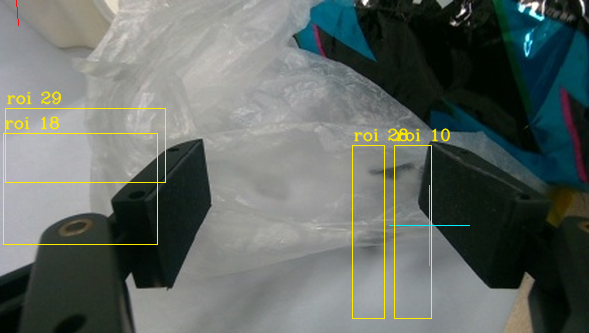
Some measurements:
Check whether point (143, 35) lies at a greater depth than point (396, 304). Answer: Yes.
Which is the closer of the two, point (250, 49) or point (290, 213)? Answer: Point (290, 213).
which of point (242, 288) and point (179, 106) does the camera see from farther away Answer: Point (179, 106).
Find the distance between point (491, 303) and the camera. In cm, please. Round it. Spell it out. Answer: Thirteen centimetres.
